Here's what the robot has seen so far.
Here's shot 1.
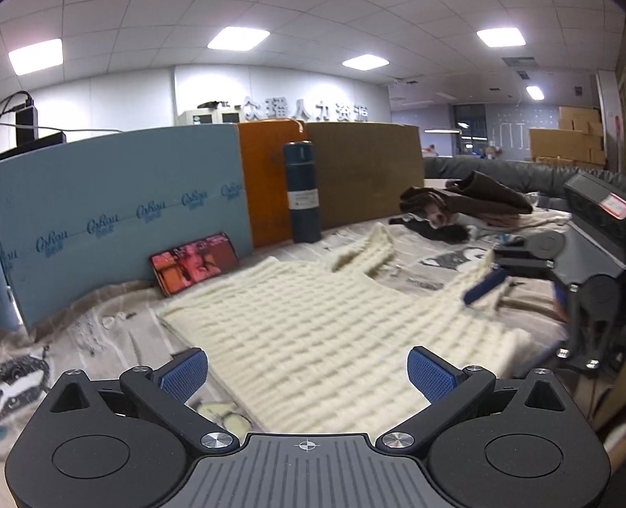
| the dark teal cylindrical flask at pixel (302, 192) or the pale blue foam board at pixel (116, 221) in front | pale blue foam board |
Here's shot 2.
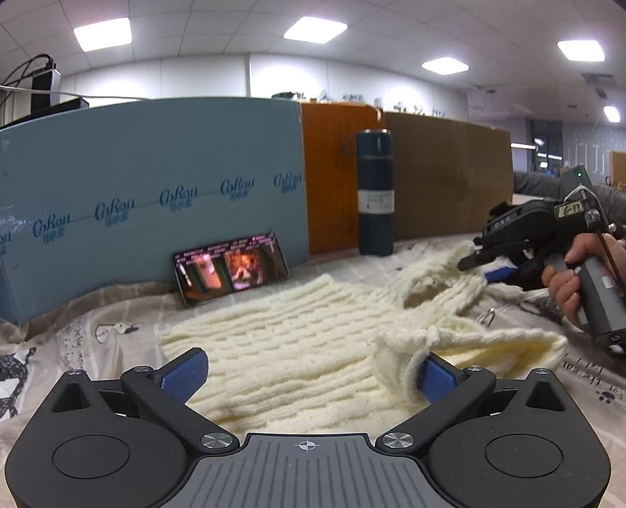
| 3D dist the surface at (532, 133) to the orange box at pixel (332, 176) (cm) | 606 |
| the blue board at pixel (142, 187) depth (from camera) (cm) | 32 |
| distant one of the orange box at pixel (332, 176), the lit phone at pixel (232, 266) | orange box |
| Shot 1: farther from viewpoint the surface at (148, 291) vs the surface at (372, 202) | surface at (372, 202) |
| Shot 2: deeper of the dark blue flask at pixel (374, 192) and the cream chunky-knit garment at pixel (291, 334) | dark blue flask |
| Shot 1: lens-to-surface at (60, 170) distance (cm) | 31 |
